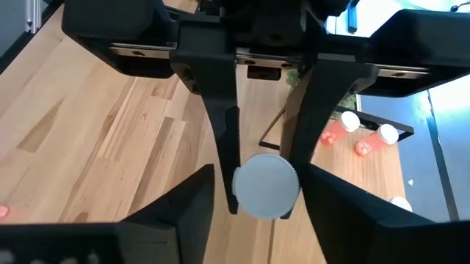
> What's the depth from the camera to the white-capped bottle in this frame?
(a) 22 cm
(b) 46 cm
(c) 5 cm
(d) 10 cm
d
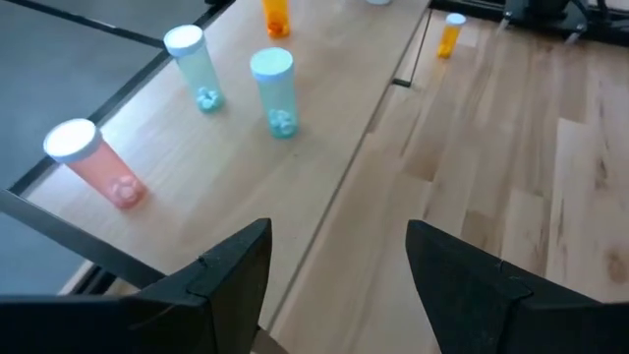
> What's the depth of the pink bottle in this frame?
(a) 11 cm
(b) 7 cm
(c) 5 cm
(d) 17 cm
d
